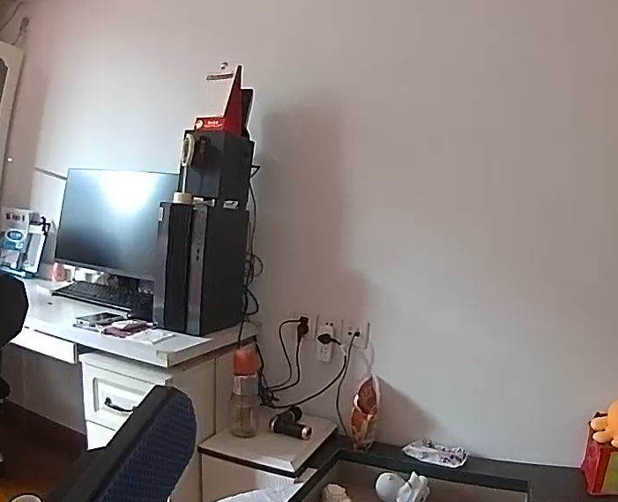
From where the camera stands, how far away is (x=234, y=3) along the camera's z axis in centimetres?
192.2

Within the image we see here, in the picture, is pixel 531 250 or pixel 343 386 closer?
pixel 531 250

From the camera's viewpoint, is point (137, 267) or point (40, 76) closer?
point (137, 267)

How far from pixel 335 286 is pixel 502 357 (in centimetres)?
57.7

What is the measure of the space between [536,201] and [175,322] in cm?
113.9

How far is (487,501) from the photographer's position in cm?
67.8

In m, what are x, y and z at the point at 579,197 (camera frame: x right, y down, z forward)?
(0.815, -0.164, 1.497)

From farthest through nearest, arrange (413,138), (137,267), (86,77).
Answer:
(86,77)
(137,267)
(413,138)

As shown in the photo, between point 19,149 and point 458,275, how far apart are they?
2.070 m

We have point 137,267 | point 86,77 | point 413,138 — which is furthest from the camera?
point 86,77

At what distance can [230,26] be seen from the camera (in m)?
1.923

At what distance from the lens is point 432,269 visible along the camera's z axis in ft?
5.422

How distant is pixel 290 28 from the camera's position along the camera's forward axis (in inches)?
72.28

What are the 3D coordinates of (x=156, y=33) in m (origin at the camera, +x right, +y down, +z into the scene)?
(-0.656, -0.867, 2.048)

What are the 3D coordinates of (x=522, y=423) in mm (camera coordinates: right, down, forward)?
(650, 548, 1550)

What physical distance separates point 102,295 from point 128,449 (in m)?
1.907

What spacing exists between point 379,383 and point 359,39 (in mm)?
1146

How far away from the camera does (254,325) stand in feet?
6.024

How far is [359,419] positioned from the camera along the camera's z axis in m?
1.607

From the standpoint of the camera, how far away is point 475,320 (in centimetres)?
160.5

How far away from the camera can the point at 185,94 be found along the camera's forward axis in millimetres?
1981

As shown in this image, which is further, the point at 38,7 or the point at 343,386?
the point at 38,7

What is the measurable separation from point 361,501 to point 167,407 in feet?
2.225
